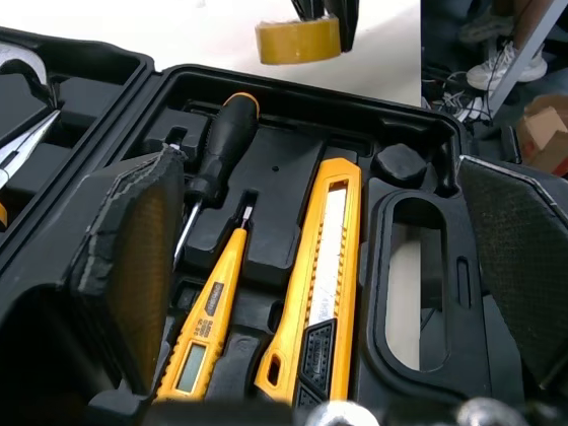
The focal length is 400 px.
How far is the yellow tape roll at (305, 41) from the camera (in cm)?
21.5
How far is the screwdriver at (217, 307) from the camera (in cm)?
16.2
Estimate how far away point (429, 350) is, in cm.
18.1
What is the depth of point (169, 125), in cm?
22.8
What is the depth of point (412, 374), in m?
0.148
